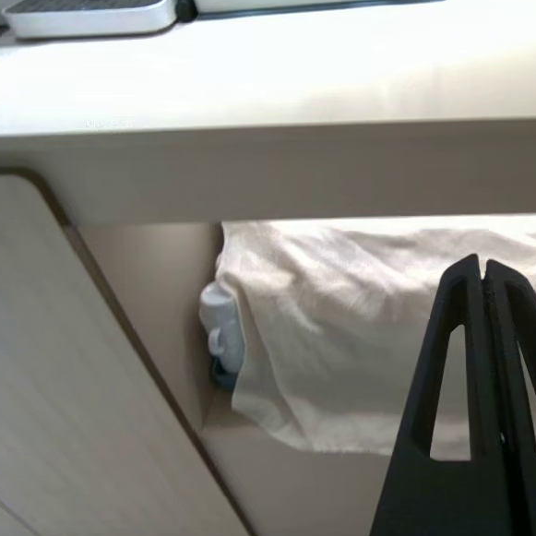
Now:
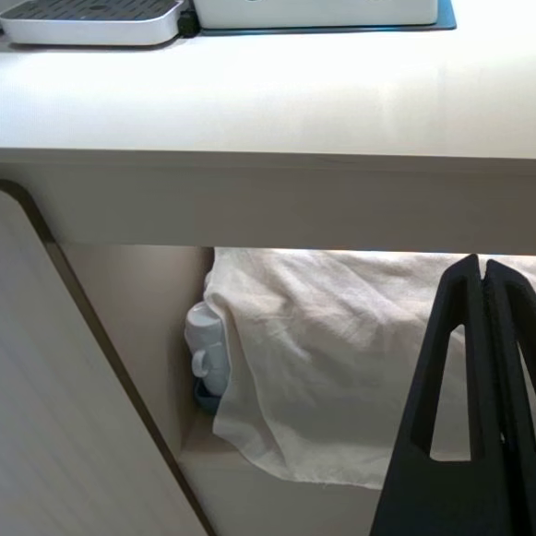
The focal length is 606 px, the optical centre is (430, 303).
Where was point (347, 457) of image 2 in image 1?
[362, 426]
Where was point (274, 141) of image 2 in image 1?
[275, 115]
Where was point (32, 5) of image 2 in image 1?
[35, 0]
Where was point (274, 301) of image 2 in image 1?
[284, 277]
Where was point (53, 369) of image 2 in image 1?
[76, 351]
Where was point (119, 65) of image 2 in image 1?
[122, 53]
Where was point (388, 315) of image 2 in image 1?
[396, 285]
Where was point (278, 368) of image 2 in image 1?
[291, 343]
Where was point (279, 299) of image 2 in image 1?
[288, 276]
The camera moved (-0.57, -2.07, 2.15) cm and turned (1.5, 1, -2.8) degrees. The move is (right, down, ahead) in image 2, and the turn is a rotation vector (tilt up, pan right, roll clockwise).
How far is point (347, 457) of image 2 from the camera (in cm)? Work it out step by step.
In image 1: (362, 426)
Lens distortion: small
Without the rotation = (362, 426) rotated by (-1.5, -1, 2.8) degrees = (344, 439)
Parallax in y = 439 − 457 = -18 px
Pixels from centre = 439 − 303 = 136 px
Depth = (focal length × move down − pixels from centre × move ahead) ÷ parallax = (606 × (-2.07) − 136 × 2.15) ÷ (-18) = (-1254.42 − 292.4) ÷ (-18) = -1546.82 ÷ (-18) = 85.9 cm
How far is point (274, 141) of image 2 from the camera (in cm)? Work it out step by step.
In image 1: (275, 115)
Lens distortion: small
Without the rotation = (275, 115) rotated by (-1.5, -1, 2.8) degrees = (274, 124)
Parallax in y = 124 − 141 = -17 px
Pixels from centre = 124 − 303 = -179 px
Depth = (focal length × move down − pixels from centre × move ahead) ÷ parallax = (606 × (-2.07) − (-179) × 2.15) ÷ (-17) = (-1254.42 − (-384.85)) ÷ (-17) = -869.57 ÷ (-17) = 51.2 cm
